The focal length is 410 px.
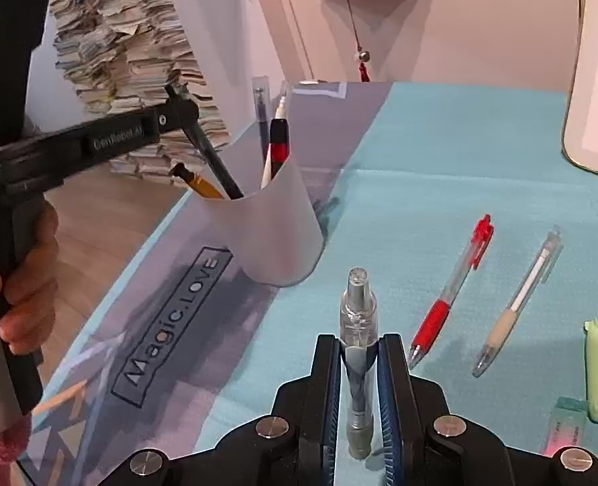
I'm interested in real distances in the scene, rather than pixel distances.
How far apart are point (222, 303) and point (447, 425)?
27.8cm

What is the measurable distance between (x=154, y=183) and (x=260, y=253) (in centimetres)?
143.8

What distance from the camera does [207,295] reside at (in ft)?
1.147

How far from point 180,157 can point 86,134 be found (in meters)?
1.307

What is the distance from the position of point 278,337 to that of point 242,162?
0.138 m

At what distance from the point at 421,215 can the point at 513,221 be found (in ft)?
0.253

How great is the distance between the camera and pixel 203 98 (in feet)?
3.610

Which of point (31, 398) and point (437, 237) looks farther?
point (437, 237)

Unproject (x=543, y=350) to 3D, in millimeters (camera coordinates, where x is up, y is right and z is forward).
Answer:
(-69, 153, 222)

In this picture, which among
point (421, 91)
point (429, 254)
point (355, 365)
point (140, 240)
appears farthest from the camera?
point (140, 240)

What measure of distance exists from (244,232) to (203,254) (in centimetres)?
11.3

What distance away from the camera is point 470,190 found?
33.5 centimetres

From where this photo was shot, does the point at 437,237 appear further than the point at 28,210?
Yes

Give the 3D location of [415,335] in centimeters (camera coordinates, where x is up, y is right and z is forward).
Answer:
(-6.2, 7.6, 26.3)

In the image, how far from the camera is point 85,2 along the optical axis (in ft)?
3.396

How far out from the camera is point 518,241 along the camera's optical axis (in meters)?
0.283

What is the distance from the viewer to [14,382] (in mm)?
168

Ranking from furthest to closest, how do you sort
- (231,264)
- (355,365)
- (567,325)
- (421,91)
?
1. (421,91)
2. (231,264)
3. (567,325)
4. (355,365)

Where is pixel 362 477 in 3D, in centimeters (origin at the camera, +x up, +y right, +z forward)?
(-13.6, 3.3, 21.0)

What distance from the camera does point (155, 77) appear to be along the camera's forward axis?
1.140 metres

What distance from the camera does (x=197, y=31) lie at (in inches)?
31.22

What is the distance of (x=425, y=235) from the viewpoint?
0.318 metres

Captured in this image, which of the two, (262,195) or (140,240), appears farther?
(140,240)
